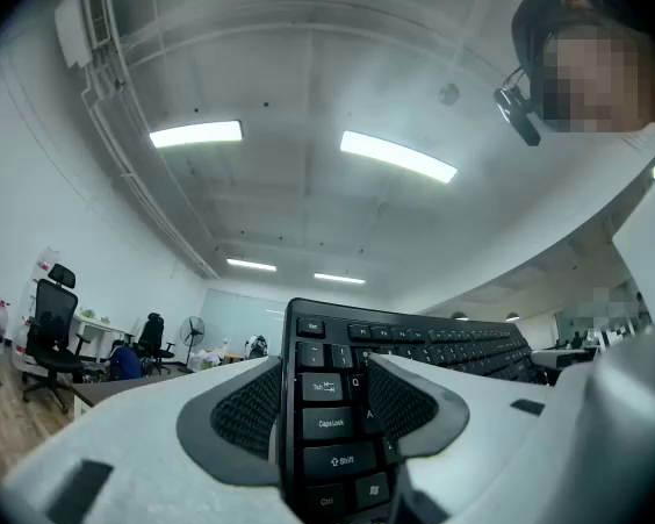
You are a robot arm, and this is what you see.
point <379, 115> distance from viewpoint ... 6 ft
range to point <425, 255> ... 13 ft
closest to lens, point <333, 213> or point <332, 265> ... point <333, 213>
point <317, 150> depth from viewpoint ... 8 ft
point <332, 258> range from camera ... 15 ft
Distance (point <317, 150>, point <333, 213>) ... 5 ft
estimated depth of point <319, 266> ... 14 ft
